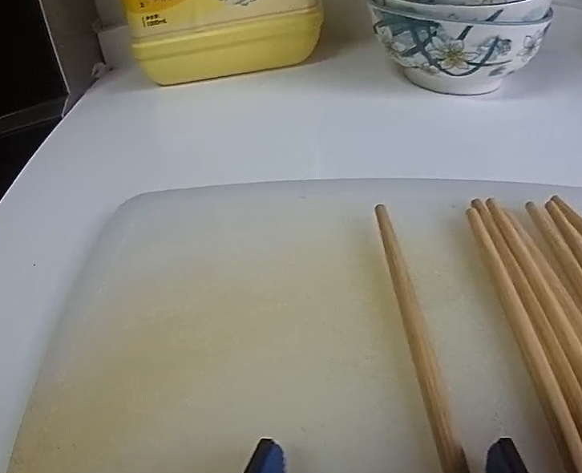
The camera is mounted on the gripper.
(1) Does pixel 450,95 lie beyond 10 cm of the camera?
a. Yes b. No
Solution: a. Yes
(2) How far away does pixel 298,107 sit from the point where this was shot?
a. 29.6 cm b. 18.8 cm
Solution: a. 29.6 cm
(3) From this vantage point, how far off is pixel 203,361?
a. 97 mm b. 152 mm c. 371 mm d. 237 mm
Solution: b. 152 mm
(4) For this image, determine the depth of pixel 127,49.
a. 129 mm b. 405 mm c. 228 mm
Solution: b. 405 mm
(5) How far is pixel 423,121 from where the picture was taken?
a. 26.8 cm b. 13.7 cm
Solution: a. 26.8 cm
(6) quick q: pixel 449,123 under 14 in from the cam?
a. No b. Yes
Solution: b. Yes
